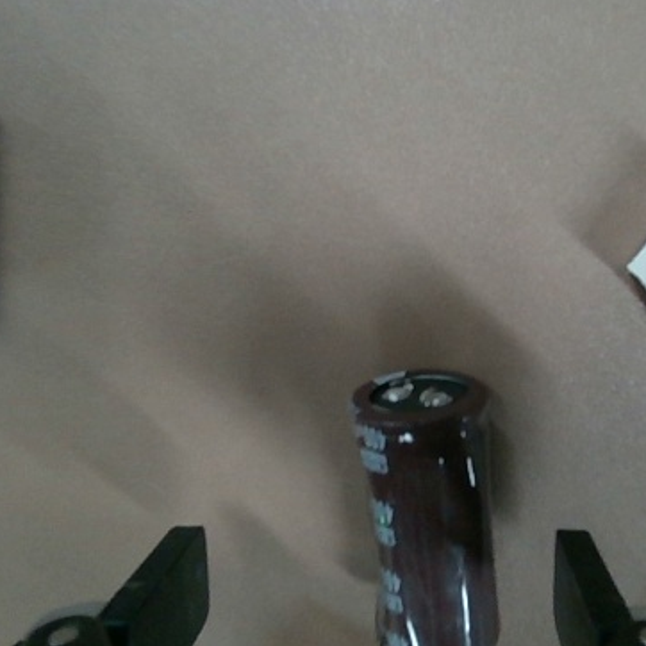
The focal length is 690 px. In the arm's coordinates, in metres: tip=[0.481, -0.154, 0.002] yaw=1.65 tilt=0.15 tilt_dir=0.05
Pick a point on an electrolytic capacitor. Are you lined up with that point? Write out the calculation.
Electrolytic capacitor: at (423, 418)
Where the gripper would land: (379, 576)
Gap right in the image ≈ 0.012 m
Gap up in the image ≈ 0.046 m
Image right, in the arm's axes = (cos(yaw), sin(yaw)) = (cos(1.65), sin(1.65)) = (-0.079, 0.997)
Image up, in the arm's axes = (-sin(yaw), cos(yaw)) = (-0.997, -0.079)
Move = gap right × image right + gap up × image up = 0.012 × (-0.079, 0.997) + 0.046 × (-0.997, -0.079) = (-0.047, 0.008) m
Target = tip + move = (0.481, -0.154) + (-0.047, 0.008) = (0.434, -0.146) m
Length of the move = √((-0.047)² + 0.008²) = 0.048 m
Lined up (within 0.02 m)? 0.048 ≥ 0.02, so no
